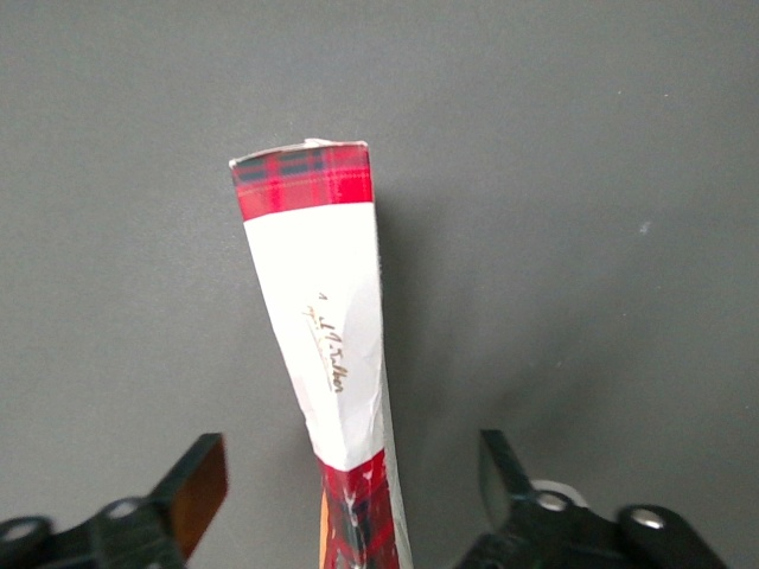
Tool tip up/down in camera frame to the box at (x=320, y=320): Up.
sideways offset of the box at (x=320, y=320) from fingertips: Left: 5 mm.
